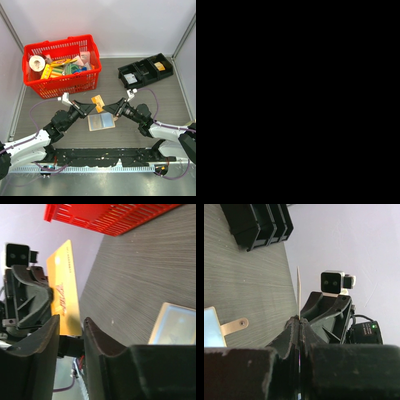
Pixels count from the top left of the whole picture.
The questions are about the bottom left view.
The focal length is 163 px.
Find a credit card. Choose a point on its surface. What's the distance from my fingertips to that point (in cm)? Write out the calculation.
Where the fingertips would meet: pixel (71, 319), depth ≈ 14.9 cm
Credit card: pixel (63, 283), depth ≈ 15.7 cm
Ahead = object depth - fingertip depth = 15.7 - 14.9 = 0.8 cm
Right of the fingertips ≈ -0.8 cm
Down from the fingertips ≈ -3.4 cm
Distance = sqrt(ahead^2 + right^2 + down^2) = sqrt(0.8^2 + (-0.8)^2 + (-3.4)^2) = 3.6 cm
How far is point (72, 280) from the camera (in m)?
0.14
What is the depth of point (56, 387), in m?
0.69
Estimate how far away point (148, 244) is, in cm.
37.3
